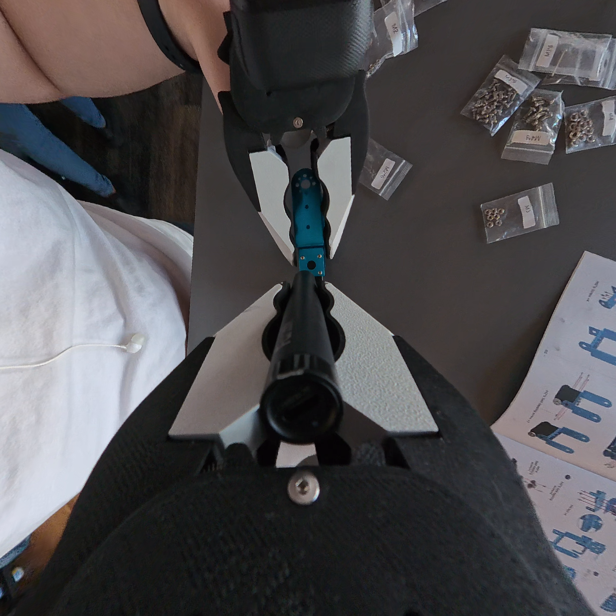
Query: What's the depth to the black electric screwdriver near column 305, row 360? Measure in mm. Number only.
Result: 61
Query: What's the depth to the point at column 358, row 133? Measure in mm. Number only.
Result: 174
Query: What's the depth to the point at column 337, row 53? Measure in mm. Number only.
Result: 83
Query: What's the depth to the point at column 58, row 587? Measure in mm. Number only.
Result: 42
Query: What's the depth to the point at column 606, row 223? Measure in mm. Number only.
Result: 249
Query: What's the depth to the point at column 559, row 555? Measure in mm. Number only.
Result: 296
